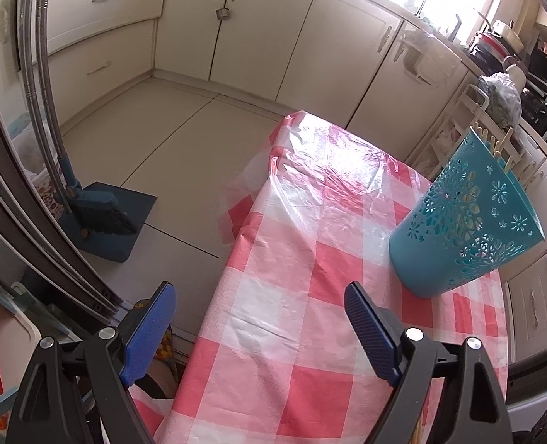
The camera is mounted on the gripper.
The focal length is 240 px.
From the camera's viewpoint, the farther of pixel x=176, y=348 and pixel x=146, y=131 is pixel x=146, y=131.
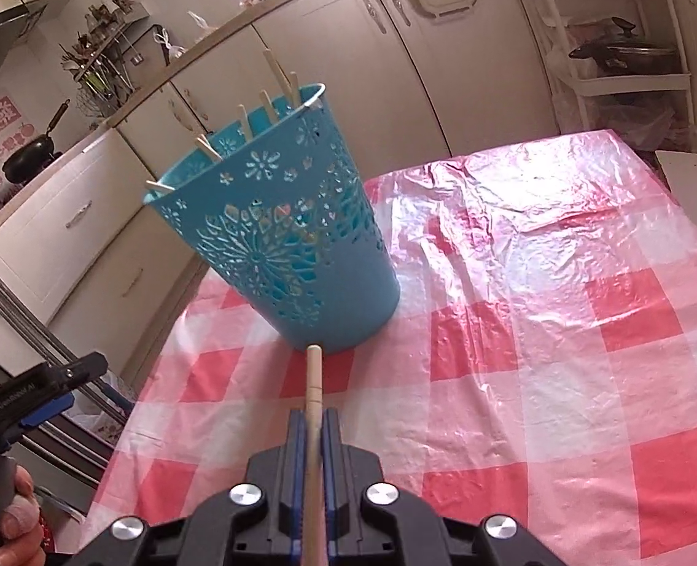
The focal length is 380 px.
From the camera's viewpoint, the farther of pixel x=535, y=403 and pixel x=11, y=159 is pixel x=11, y=159.
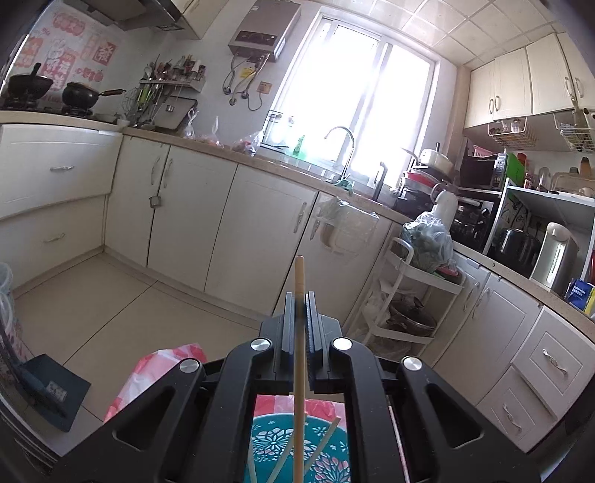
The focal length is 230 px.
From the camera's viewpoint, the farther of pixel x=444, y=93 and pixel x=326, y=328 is pixel x=444, y=93.
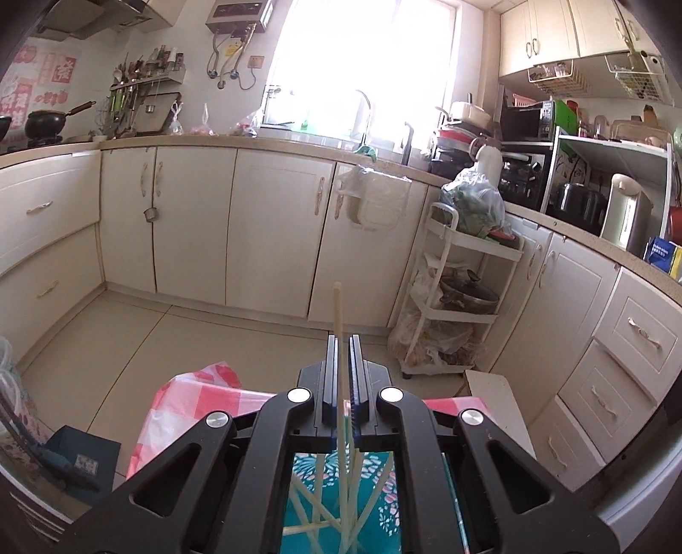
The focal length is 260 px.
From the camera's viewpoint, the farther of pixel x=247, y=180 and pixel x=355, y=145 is pixel x=355, y=145.
